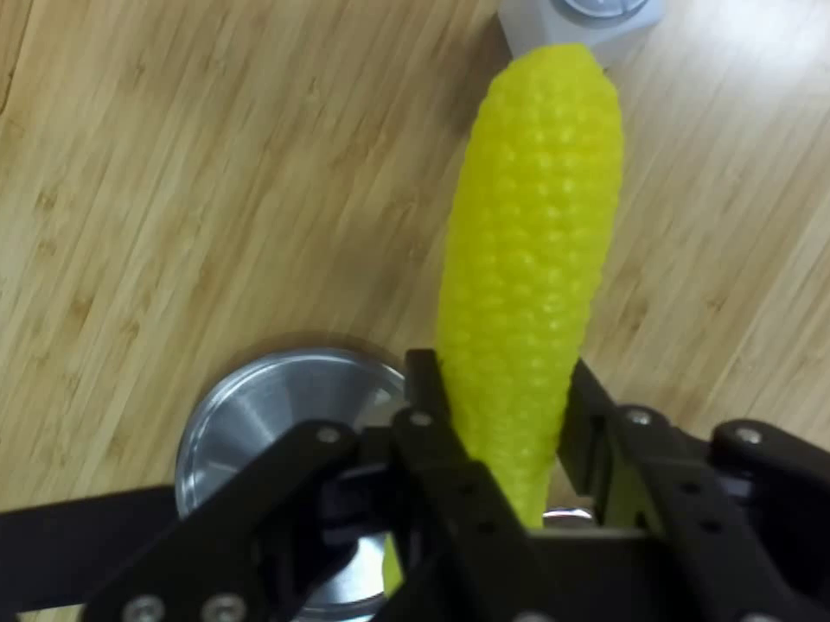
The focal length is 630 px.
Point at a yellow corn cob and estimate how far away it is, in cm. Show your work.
Location: (530, 225)
Edges: (445, 259), (593, 294)
Apparent span = √((593 − 445)² + (294 − 259)²) = 152 px
True span ≈ 3.4 cm
Distance from the camera = focal length × true span ÷ apparent span = 630 × 3.4 ÷ 152 = 14.1 cm
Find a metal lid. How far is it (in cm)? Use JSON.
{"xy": [322, 383], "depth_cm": 26.1}
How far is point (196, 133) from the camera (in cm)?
25.8
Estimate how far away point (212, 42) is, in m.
0.25
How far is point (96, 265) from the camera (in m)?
0.27
